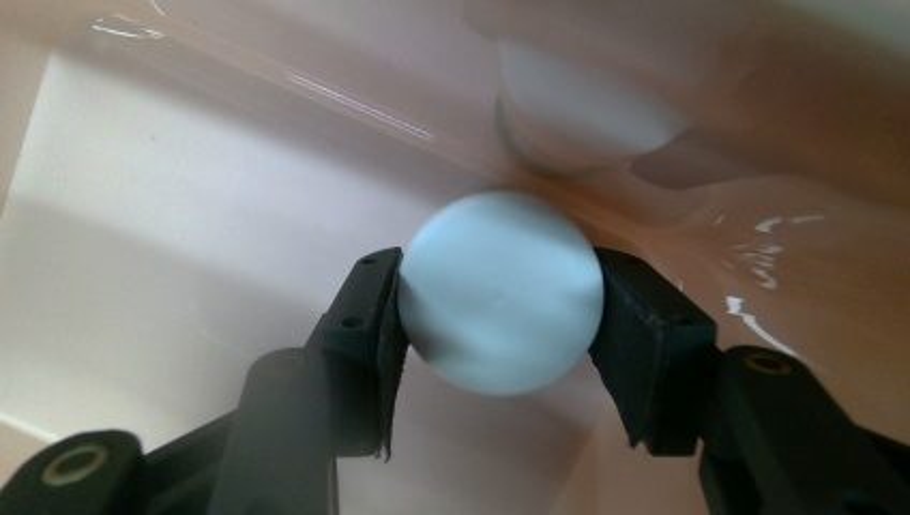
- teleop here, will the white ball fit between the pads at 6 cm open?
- Yes
